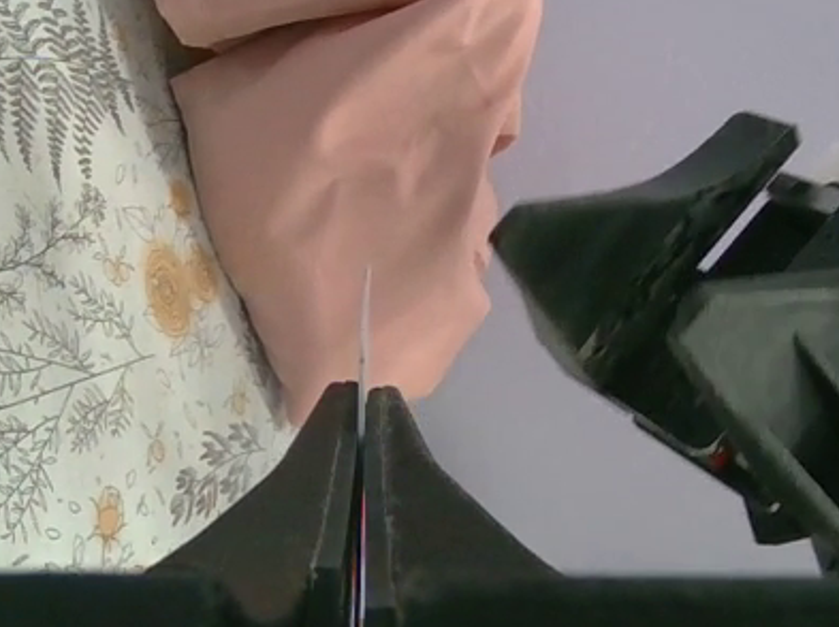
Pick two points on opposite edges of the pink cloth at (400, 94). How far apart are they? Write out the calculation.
True size: about 17.6 cm
Edges: (189, 139), (527, 68)
Size in the image = sqrt((527 - 189)^2 + (139 - 68)^2) = 345 px
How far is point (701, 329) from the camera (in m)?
0.177
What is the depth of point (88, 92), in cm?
38.9
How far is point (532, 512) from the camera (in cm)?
82.1
